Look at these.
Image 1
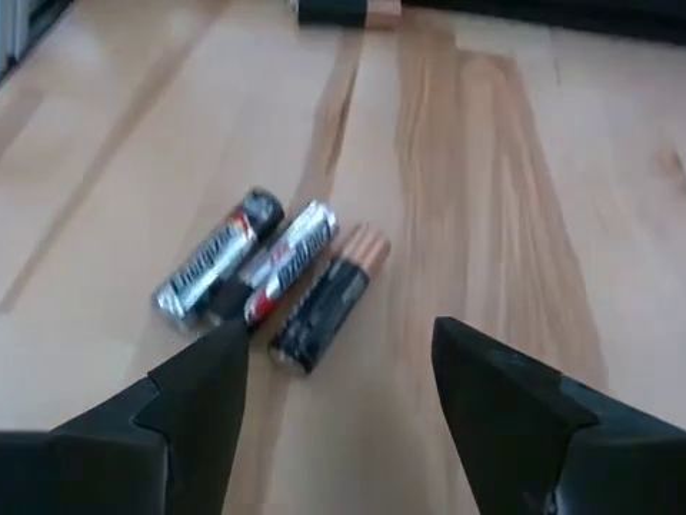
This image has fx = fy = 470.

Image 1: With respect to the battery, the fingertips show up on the right side of the frame.
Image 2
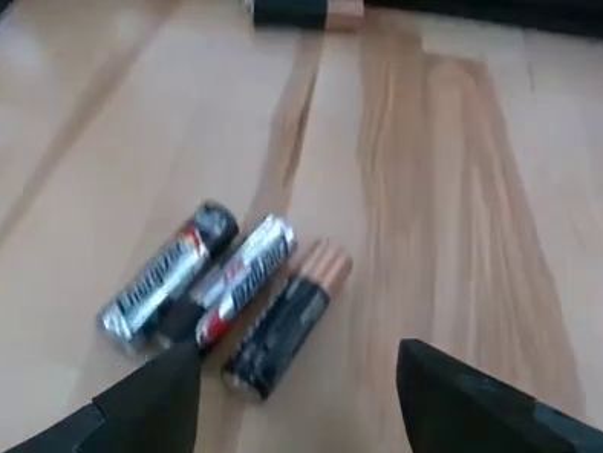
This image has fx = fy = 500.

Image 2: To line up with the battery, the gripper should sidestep left.
